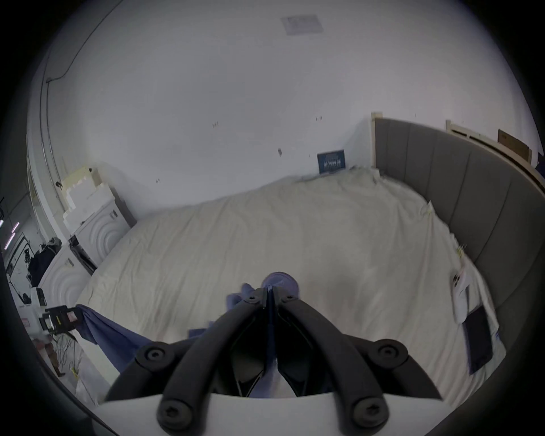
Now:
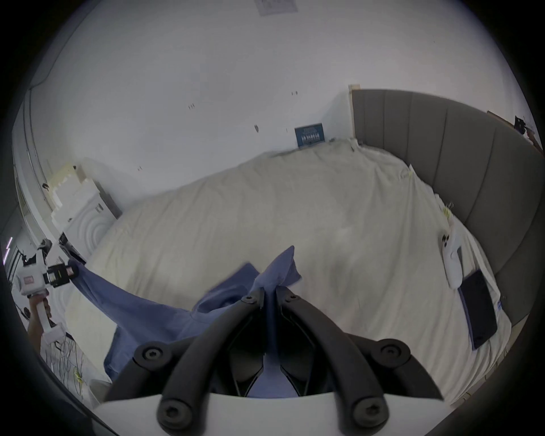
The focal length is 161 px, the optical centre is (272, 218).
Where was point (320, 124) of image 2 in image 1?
[342, 151]
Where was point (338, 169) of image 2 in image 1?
[362, 203]
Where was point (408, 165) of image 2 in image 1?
[427, 202]
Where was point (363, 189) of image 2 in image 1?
[386, 227]
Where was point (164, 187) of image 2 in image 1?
[182, 202]
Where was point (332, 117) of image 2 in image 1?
[354, 144]
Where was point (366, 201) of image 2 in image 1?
[389, 239]
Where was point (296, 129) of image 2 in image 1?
[319, 155]
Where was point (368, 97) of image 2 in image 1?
[391, 127]
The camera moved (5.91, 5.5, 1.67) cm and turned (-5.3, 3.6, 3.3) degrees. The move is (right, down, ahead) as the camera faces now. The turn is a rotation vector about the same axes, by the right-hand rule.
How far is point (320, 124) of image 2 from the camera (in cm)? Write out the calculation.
Same point in image 1: (342, 151)
Lens distortion: too large to triangulate
Estimated depth ≈ 87.3 cm
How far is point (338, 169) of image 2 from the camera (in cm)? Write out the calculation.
Same point in image 1: (362, 203)
Lens distortion: too large to triangulate
Estimated depth ≈ 55.9 cm
